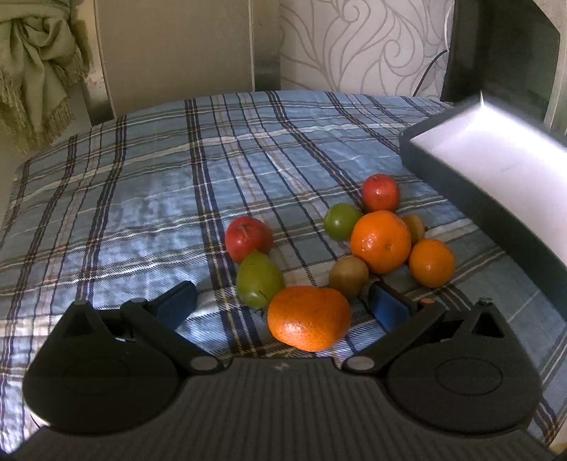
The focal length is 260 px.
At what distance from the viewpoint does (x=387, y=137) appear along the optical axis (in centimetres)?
32.8

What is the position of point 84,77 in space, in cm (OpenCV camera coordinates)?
(-36.8, -26.9, 32.9)

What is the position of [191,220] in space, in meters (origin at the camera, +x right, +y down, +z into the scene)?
(-0.073, -0.002, 0.202)

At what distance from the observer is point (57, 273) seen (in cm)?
15.5

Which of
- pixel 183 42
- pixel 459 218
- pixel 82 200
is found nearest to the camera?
pixel 459 218

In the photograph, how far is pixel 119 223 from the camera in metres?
0.199

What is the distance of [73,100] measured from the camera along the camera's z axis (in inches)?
13.38

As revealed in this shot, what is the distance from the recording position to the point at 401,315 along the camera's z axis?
0.100 meters

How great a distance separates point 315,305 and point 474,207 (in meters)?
0.176

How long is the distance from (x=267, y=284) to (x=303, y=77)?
536mm

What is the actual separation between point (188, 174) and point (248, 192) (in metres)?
0.074

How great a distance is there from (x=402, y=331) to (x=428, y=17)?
31.23 inches

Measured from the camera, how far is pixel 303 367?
0.196 feet

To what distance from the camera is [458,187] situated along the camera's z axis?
20.0cm

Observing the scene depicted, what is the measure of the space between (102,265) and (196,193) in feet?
0.344

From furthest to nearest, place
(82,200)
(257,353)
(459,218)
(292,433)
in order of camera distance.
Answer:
(82,200)
(459,218)
(257,353)
(292,433)

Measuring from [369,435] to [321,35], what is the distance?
24.79 inches

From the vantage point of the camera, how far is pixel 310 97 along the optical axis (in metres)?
0.398

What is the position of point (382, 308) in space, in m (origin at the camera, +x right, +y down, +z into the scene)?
(0.049, 0.042, 0.119)

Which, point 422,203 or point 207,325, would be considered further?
point 422,203

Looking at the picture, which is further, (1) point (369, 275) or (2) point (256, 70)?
(2) point (256, 70)

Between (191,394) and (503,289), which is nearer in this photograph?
(191,394)

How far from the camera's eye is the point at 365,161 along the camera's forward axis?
26.7 centimetres
